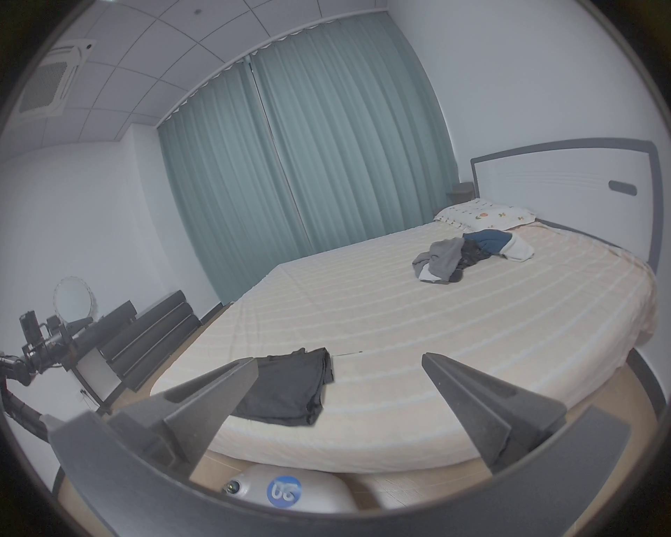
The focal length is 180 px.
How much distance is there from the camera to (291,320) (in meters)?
0.701

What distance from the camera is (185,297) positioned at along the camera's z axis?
1.893 metres

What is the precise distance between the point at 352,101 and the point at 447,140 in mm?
989

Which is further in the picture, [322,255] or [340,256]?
[322,255]

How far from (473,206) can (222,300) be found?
3.134 meters

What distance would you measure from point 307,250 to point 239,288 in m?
1.131

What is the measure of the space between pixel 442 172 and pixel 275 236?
6.141ft

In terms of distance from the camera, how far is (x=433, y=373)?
0.076 metres

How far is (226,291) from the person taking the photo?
7.644 ft

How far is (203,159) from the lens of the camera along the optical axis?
5.483 feet

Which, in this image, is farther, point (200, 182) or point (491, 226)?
point (200, 182)

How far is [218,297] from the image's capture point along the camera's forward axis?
2396 mm

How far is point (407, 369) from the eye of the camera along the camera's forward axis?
0.355 meters

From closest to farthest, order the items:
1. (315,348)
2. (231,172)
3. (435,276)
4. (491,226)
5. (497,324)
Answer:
(497,324), (315,348), (435,276), (491,226), (231,172)

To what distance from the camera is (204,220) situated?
1.965 meters

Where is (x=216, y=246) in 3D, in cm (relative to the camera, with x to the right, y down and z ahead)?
(-152.1, -28.8, 207.0)

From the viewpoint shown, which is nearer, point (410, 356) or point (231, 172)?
point (410, 356)

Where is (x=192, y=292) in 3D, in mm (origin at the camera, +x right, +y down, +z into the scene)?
(-1873, 310, 1989)

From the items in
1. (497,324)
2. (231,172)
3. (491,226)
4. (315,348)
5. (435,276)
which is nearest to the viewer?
(497,324)

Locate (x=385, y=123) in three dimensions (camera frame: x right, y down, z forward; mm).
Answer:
(473, -1360, 1385)

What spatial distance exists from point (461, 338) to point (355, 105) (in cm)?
196.4

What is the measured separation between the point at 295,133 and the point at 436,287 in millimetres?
1830

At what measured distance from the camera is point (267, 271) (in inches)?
83.24
